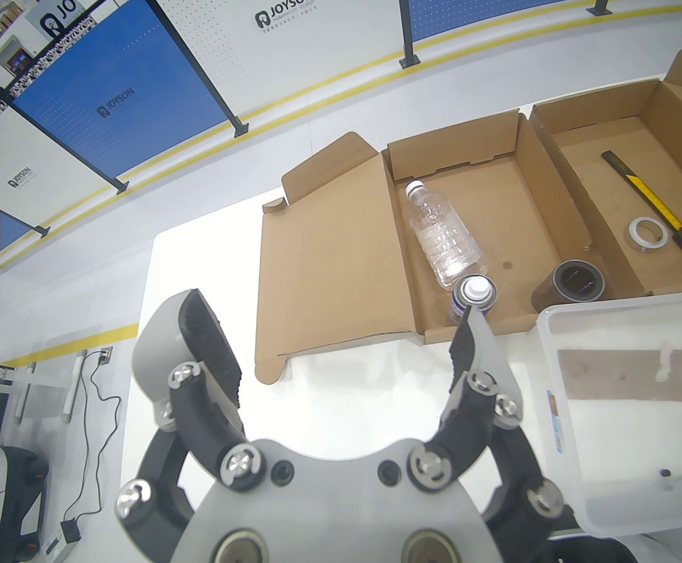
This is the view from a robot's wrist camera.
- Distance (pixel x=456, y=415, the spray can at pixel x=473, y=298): 21.6 cm.
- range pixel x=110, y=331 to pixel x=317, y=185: 205.5 cm.
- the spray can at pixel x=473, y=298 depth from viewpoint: 25.9 cm.
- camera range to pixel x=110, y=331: 172.9 cm.
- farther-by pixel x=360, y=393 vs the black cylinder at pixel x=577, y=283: 9.0 cm.
